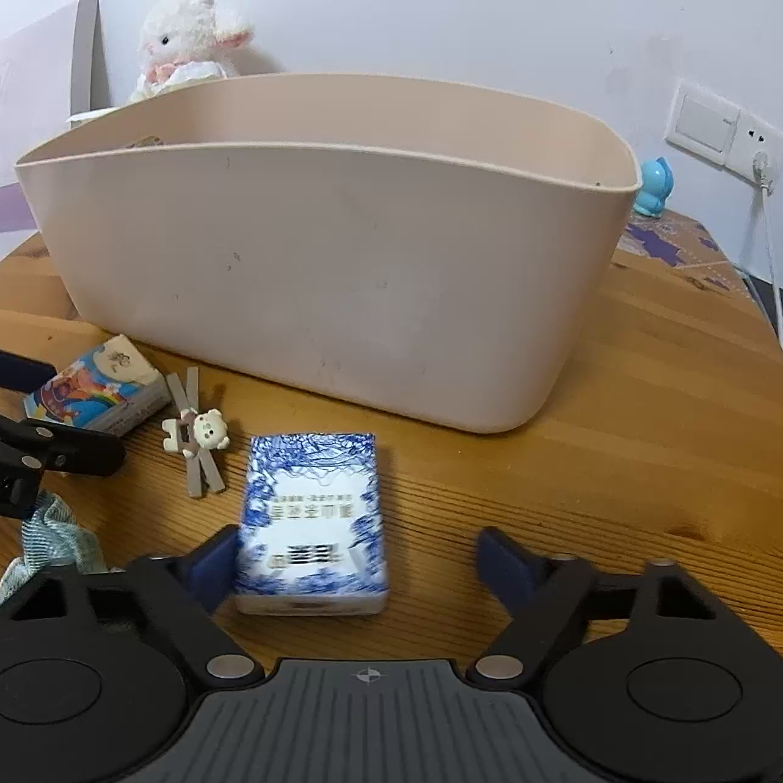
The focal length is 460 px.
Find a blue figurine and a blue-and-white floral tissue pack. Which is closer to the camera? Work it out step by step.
Blue figurine: at (657, 178), depth ≈ 36.3 cm
Blue-and-white floral tissue pack: at (311, 555), depth ≈ 13.6 cm
Comparison: 13.6 < 36.3
Answer: blue-and-white floral tissue pack
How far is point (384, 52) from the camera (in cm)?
40.2
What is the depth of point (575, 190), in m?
0.095
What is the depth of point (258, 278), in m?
0.151
